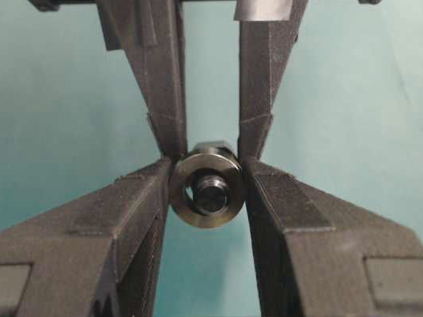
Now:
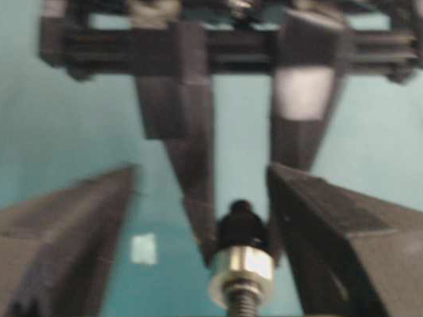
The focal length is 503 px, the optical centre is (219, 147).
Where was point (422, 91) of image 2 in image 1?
[402, 55]
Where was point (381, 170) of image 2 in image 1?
[363, 132]
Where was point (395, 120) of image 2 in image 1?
[376, 83]
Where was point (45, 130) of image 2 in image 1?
[17, 95]
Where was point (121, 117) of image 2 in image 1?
[96, 82]
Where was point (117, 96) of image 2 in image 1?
[91, 62]
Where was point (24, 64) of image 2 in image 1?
out of view
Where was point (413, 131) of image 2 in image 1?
[394, 94]
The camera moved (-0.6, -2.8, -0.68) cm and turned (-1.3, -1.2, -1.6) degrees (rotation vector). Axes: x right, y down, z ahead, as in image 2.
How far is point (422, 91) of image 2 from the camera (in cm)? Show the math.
In image 1: (402, 55)
Lens distortion: small
Without the rotation = (402, 55) rotated by (1.3, 1.2, 1.6) degrees = (418, 48)
Parallax in y = 48 − 91 = -43 px
Pixels from centre = 48 − 147 = -99 px
Depth = (focal length × move down − pixels from centre × move ahead) ÷ parallax = (503 × (-2.8) − (-99) × (-0.68)) ÷ (-43) = (-1408.4 − 67.32) ÷ (-43) = -1475.72 ÷ (-43) = 34.3 cm
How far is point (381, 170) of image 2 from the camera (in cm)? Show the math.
In image 1: (363, 132)
Lens distortion: small
Without the rotation = (363, 132) rotated by (1.3, 1.2, 1.6) degrees = (375, 125)
Parallax in y = 125 − 170 = -45 px
Pixels from centre = 125 − 147 = -22 px
Depth = (focal length × move down − pixels from centre × move ahead) ÷ parallax = (503 × (-2.8) − (-22) × (-0.68)) ÷ (-45) = (-1408.4 − 14.96) ÷ (-45) = -1423.36 ÷ (-45) = 31.6 cm
